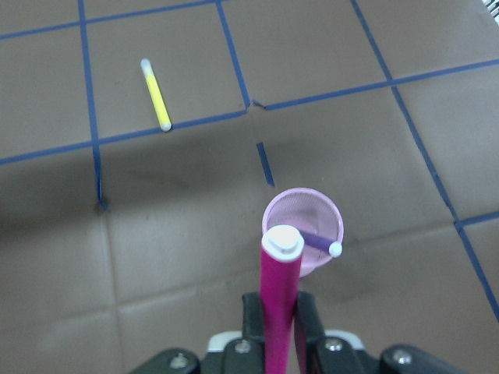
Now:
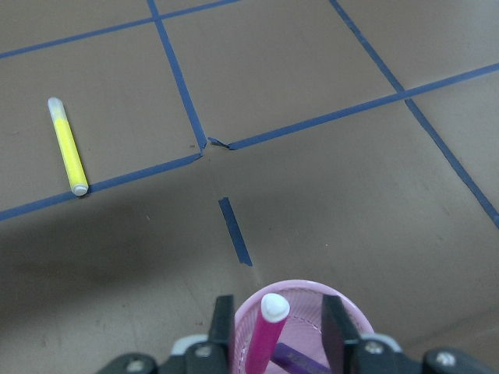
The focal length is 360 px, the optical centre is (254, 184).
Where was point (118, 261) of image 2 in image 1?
[191, 175]
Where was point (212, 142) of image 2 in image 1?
[254, 103]
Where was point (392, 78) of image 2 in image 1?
[386, 69]
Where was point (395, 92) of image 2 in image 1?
[386, 80]
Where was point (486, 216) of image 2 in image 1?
[427, 172]
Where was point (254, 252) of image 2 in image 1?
[277, 179]
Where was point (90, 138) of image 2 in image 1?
[170, 91]
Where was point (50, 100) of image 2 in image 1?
[142, 60]
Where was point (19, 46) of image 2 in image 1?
[112, 12]
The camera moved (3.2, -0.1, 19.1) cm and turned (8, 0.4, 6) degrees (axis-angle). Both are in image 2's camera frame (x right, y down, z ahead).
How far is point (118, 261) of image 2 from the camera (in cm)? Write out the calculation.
In image 1: (191, 175)
Lens distortion: small
With the camera's turn undone = (191, 175) rotated by (-8, -0.4, -6) degrees = (190, 232)
Disparity in x = 190 - 118 = 72 px
Pixels from centre = 190 - 254 = -64 px
Depth = (focal length * move right - pixels from centre * move ahead) / disparity = (360 * 3.2 - (-64) * 19.1) / 72 = (1152 - (-1222.4)) / 72 = 2374.4 / 72 = 33.0 cm
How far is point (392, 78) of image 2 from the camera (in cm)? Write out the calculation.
In image 1: (386, 69)
Lens distortion: small
With the camera's turn undone = (386, 69) rotated by (-8, -0.4, -6) degrees = (369, 110)
Disparity in y = 110 - 78 = 32 px
Pixels from centre = 110 - 184 = -74 px
Depth = (focal length * move down - pixels from centre * move ahead) / disparity = (360 * (-0.1) - (-74) * 19.1) / 32 = (-36 - (-1413.4)) / 32 = 1377.4 / 32 = 43.0 cm
